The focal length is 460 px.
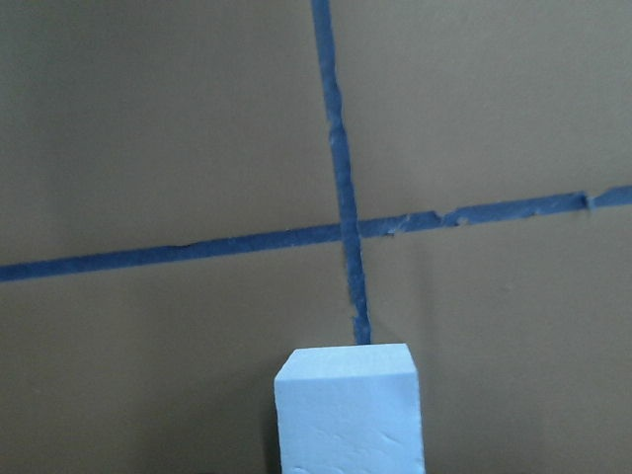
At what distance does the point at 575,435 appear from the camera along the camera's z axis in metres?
0.24

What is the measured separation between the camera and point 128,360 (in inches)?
10.38

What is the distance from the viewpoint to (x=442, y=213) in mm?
248

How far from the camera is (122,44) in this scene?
0.880 ft

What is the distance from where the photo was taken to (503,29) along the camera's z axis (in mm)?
248

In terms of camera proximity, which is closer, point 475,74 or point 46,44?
point 475,74

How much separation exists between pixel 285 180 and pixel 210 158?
0.149 ft

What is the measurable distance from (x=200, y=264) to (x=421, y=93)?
0.16 m

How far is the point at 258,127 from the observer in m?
0.26

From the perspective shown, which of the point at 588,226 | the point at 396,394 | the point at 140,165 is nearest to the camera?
the point at 396,394

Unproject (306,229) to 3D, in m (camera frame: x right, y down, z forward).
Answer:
(-0.006, -0.003, 0.255)

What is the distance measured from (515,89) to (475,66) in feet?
0.08

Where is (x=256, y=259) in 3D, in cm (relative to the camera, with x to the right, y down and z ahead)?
(-3.4, 1.3, 25.8)

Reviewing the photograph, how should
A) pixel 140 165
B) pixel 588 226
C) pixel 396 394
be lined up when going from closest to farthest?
pixel 396 394 < pixel 588 226 < pixel 140 165

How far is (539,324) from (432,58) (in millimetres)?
155

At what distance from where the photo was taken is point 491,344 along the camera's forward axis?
244 millimetres

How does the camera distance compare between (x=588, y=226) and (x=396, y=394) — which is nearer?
(x=396, y=394)

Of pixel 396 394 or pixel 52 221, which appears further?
pixel 52 221

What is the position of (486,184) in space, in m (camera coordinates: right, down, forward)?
(0.091, -0.028, 0.246)

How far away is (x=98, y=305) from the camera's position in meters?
0.27

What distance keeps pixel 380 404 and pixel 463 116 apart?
0.515 ft

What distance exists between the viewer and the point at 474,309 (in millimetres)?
245

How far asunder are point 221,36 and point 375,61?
0.09 meters
